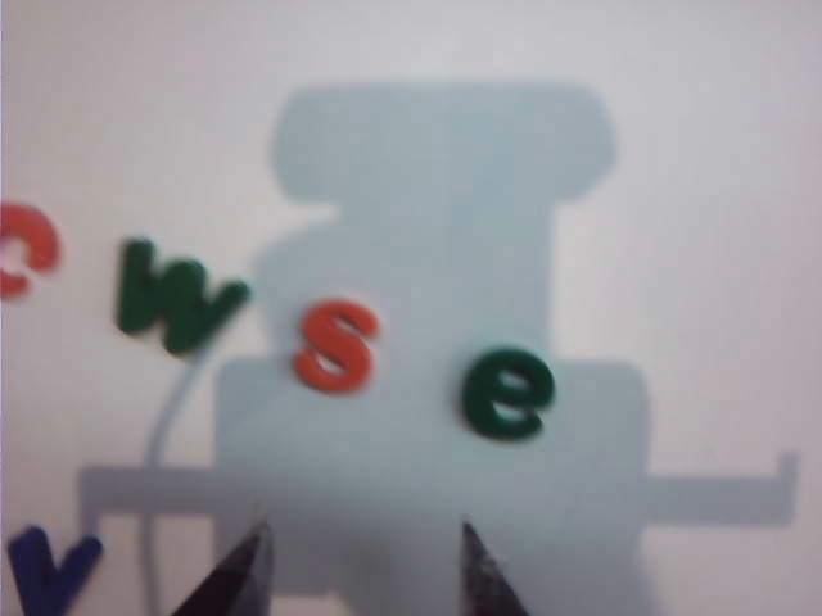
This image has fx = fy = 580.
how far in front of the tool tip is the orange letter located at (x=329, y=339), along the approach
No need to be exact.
6 cm
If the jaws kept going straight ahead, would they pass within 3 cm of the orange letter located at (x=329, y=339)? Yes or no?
yes
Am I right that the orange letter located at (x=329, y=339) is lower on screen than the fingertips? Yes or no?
no
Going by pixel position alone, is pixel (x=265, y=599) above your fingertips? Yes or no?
no
